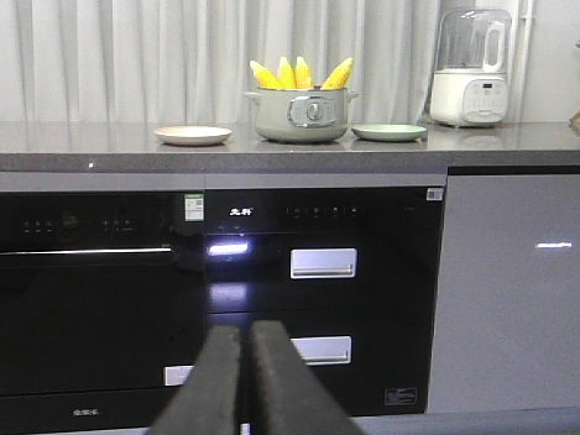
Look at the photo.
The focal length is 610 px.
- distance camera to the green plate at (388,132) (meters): 1.6
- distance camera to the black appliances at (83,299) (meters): 1.4
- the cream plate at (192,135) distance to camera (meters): 1.6
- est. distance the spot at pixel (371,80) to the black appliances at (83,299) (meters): 1.2
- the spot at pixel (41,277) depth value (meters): 1.4
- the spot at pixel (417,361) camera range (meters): 1.6
